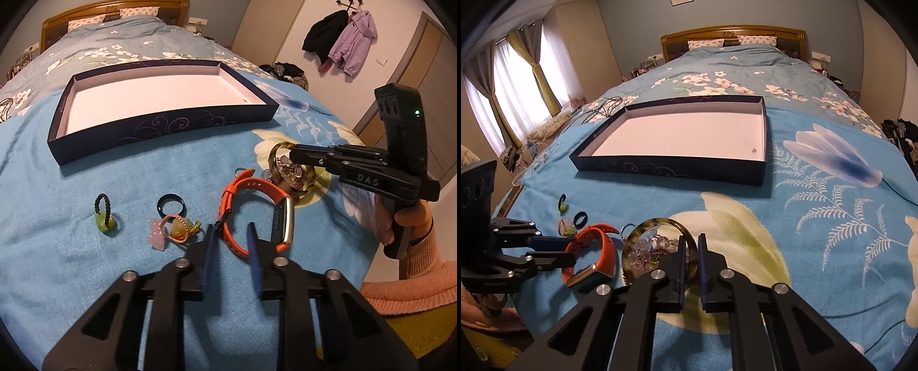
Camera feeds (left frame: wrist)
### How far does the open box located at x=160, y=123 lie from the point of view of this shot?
I'd say 15.8 cm.

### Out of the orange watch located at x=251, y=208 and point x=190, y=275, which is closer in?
Point x=190, y=275 is nearer.

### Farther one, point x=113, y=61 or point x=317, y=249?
It's point x=113, y=61.

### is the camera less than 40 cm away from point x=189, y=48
No

